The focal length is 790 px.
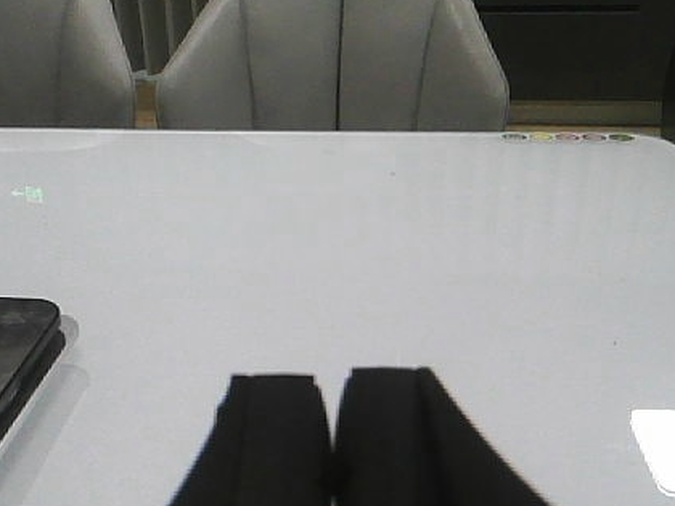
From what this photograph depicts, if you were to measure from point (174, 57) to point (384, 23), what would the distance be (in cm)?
29.8

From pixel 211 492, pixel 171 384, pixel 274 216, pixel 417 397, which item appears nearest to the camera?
pixel 211 492

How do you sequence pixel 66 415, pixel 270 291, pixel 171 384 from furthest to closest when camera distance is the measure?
1. pixel 270 291
2. pixel 171 384
3. pixel 66 415

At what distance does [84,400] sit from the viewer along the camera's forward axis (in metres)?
0.434

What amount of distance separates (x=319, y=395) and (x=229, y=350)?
1.238 ft

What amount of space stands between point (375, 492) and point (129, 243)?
1.809ft

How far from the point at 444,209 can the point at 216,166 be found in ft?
0.786

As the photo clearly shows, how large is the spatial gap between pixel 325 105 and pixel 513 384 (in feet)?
2.507

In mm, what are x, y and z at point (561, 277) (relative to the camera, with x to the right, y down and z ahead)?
(158, 17, 568)

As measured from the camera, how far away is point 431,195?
70.7 centimetres

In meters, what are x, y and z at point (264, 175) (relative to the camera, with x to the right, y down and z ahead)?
(-0.070, -0.074, 0.750)

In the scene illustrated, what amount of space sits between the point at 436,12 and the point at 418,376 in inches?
40.32

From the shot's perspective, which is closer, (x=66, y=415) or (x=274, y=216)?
(x=66, y=415)

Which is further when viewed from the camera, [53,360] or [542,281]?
[542,281]

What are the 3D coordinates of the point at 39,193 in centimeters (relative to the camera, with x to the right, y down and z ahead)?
(-27.1, -5.4, 71.2)

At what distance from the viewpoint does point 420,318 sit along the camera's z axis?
51.5cm

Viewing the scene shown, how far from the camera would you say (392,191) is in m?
0.715

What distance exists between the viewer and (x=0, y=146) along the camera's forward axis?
32.68 inches

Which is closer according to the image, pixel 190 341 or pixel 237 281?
pixel 190 341

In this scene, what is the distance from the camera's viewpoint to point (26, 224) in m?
0.649

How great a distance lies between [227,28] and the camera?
1.098 meters

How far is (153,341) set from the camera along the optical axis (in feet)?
1.603

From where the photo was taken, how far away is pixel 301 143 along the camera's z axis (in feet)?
2.751
